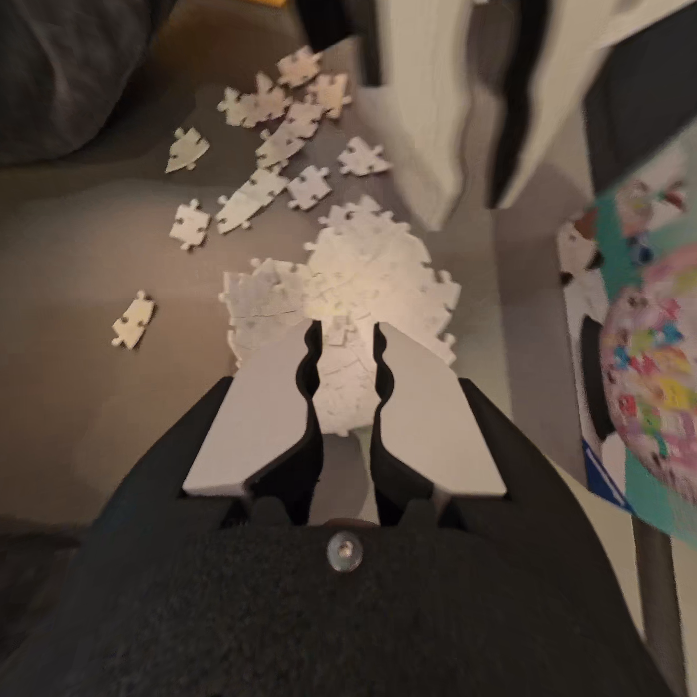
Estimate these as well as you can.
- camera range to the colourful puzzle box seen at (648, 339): 156 mm
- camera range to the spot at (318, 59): 248 mm
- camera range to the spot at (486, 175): 232 mm
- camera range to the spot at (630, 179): 160 mm
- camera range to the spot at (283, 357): 101 mm
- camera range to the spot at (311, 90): 243 mm
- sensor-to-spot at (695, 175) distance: 130 mm
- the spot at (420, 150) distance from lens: 93 mm
